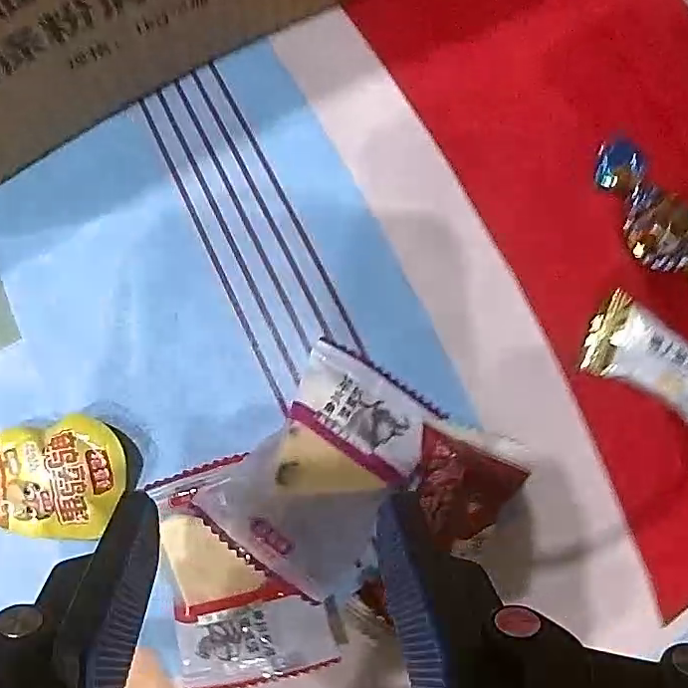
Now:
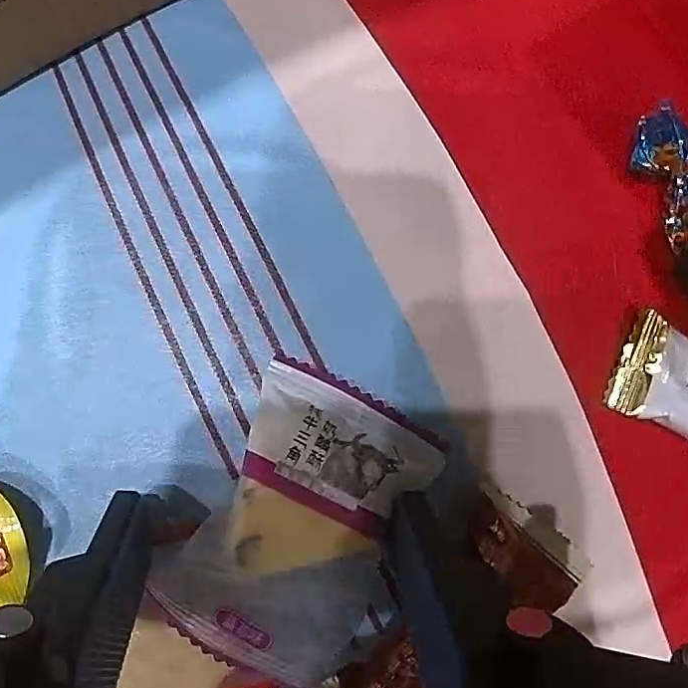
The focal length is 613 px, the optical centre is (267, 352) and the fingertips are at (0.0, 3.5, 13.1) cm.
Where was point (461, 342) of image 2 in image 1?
[466, 320]
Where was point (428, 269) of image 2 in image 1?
[439, 263]
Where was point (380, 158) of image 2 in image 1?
[400, 174]
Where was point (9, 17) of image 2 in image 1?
[111, 64]
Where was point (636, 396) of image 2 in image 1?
[603, 360]
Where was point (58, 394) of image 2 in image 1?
[150, 355]
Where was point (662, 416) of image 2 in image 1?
[628, 377]
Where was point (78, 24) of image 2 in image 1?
[161, 70]
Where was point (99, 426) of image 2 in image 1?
[182, 378]
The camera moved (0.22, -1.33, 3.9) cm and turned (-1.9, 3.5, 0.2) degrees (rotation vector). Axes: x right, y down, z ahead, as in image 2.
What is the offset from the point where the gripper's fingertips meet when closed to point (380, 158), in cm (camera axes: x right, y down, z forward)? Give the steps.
Same point in image 1: (400, 174)
Lens distortion: small
With the camera's turn undone = (400, 174) rotated by (1.9, -3.5, -0.2) degrees = (362, 153)
Disparity in x = 362 − 380 = -18 px
Pixels from centre = 362 − 267 = 95 px
Depth = (focal length × move right − pixels from centre × move ahead) / disparity = (613 × 0.22 − 95 × 3.9) / (-18) = (134.86 − 370.5) / (-18) = -235.64 / (-18) = 13.1 cm
Right of the camera ≈ 2.5 cm
Down from the camera ≈ -4.3 cm
From the fingertips = (right, down, depth) − fingertips = (2.5, -4.3, 13.1) − (0.0, 3.5, 13.1) = (2.5, -7.8, 0.0) cm
Would the fingertips close on that exact spot? no
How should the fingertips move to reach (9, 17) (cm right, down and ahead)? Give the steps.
Same point in image 1: (111, 64)
Lens distortion: too large to triangulate
Depth ≈ 11.1 cm
Right of the camera ≈ -5.6 cm
Down from the camera ≈ -7.3 cm
From the fingertips = (right, down, depth) − fingertips = (-5.6, -7.3, 11.1) − (0.0, 3.5, 13.1) = (-5.6, -10.8, -2.0) cm
Would the fingertips close on that exact spot? no
